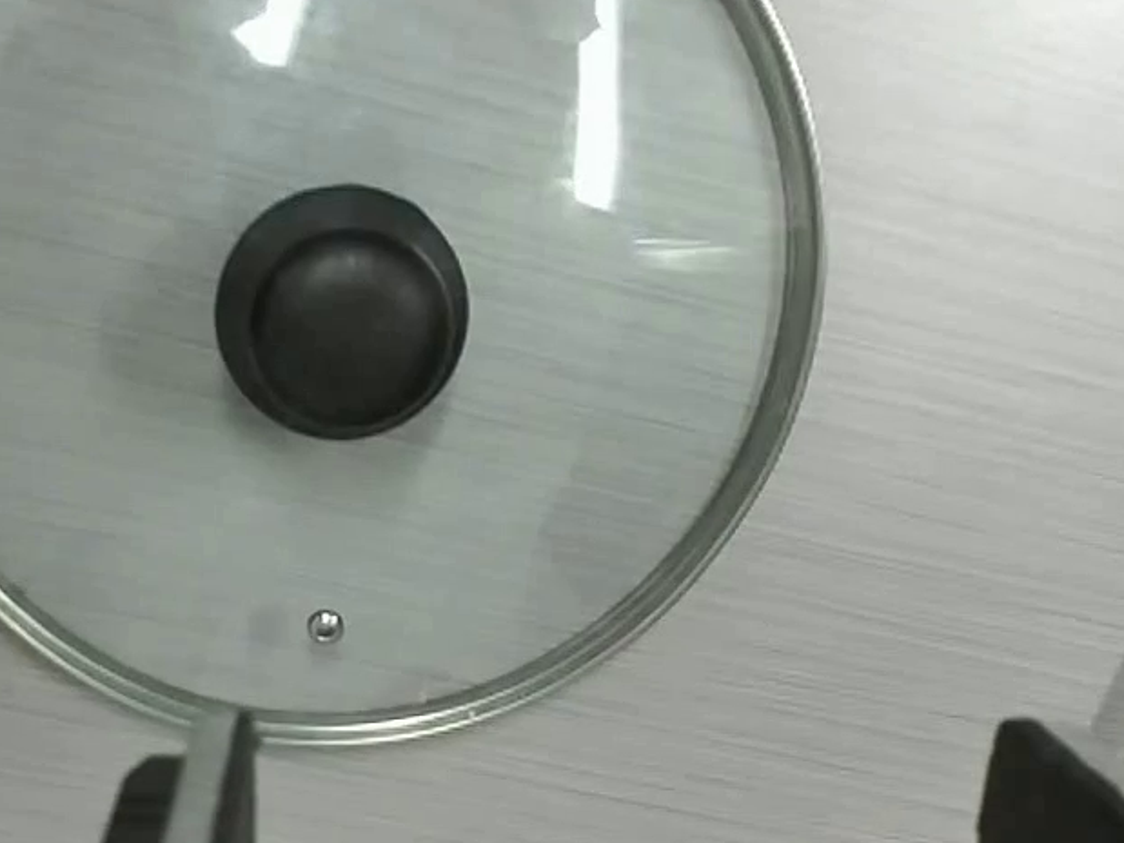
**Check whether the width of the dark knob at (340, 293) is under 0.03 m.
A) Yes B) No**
B) No

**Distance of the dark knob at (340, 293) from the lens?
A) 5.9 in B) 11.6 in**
B) 11.6 in

